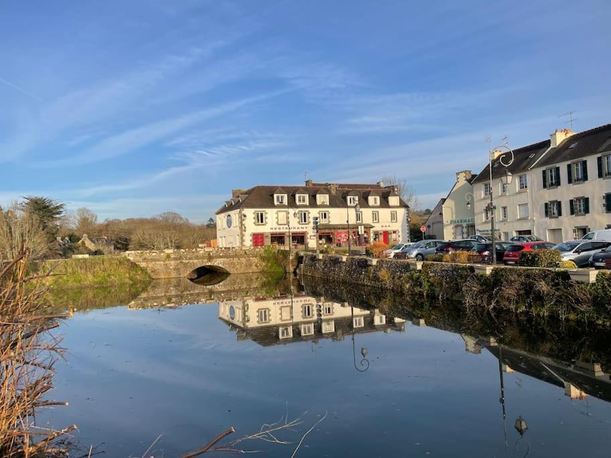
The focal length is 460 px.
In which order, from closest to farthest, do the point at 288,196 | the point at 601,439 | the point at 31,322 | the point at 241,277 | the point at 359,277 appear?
the point at 31,322
the point at 601,439
the point at 359,277
the point at 241,277
the point at 288,196

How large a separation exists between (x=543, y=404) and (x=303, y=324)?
9.24 metres

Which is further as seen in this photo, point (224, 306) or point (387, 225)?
point (387, 225)

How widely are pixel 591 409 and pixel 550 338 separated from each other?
4544mm

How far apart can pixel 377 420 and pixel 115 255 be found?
33.0 metres

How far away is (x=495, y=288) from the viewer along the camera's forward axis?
15102 millimetres

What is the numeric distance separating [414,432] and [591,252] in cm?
1543

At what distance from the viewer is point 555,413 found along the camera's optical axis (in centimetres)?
676

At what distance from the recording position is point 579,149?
29547 mm

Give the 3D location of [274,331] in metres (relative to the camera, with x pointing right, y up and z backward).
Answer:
(-0.98, -3.27, -14.54)

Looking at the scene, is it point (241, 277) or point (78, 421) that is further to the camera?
point (241, 277)

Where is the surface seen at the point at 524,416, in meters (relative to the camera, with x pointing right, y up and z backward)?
(3.24, -2.77, -6.75)

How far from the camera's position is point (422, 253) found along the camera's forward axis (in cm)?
2784

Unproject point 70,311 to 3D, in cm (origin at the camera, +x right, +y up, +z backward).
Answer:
(-258, -91, -502)

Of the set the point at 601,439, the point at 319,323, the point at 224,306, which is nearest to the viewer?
the point at 601,439

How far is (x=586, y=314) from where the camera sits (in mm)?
11977

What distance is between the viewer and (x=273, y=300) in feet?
74.1

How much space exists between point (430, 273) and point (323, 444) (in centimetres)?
1389

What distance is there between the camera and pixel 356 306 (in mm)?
18516

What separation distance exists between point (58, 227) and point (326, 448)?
43.6m

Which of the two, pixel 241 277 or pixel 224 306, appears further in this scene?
pixel 241 277

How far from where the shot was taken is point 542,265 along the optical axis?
48.9ft

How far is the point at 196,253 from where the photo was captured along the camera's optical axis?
121 ft
